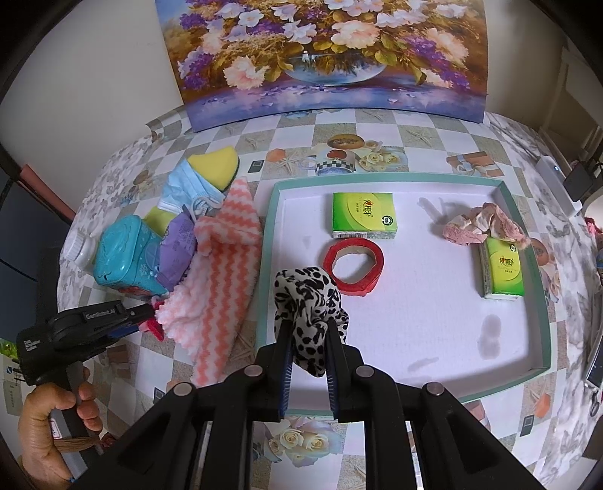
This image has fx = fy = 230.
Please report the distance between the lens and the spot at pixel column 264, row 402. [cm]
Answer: Around 6.6 cm.
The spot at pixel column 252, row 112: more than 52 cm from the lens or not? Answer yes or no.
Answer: No.
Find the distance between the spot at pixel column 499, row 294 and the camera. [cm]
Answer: Around 16.1 cm.
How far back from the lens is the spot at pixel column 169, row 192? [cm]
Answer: Around 26.7 cm.
